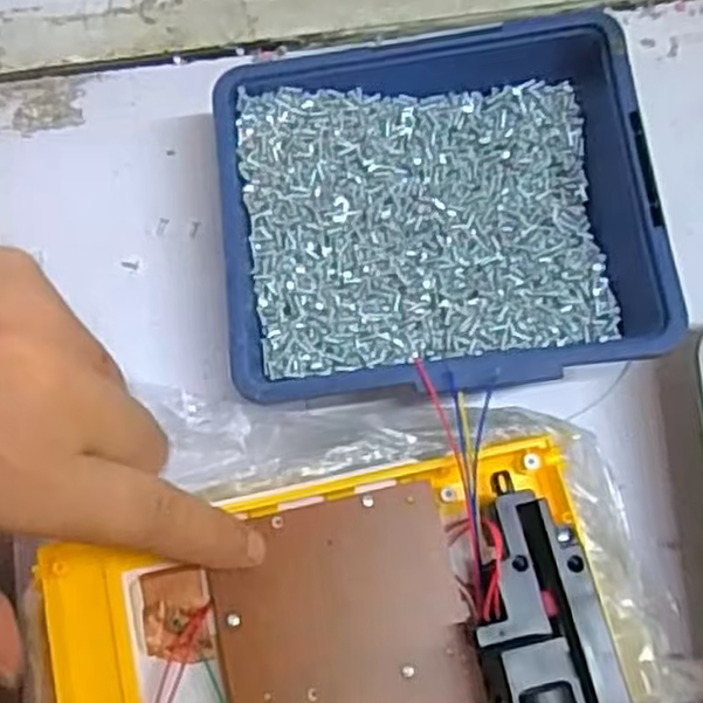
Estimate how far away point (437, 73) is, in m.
0.280
